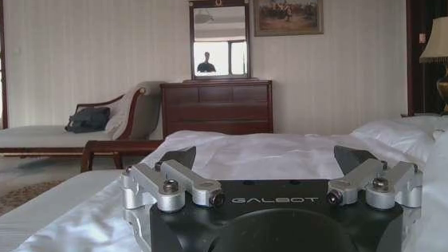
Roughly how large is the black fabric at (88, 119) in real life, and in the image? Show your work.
Actual size ~ 39.5 cm
Opposite edges: (69, 121), (108, 118)
Size in pixels = sqrt((108 - 69)**2 + (121 - 118)**2) = 39 px
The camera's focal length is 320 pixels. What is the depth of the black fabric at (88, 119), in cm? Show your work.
Depth = focal length * actual size / size in pixels = 320 * 39.5 / 39 = 324.1 cm
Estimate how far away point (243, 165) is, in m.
1.089
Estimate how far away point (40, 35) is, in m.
3.800
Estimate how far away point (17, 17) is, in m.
3.815
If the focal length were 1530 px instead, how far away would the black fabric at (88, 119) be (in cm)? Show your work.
Depth = focal length * actual size / size in pixels = 1530 * 39.5 / 39 = 1549.6 cm
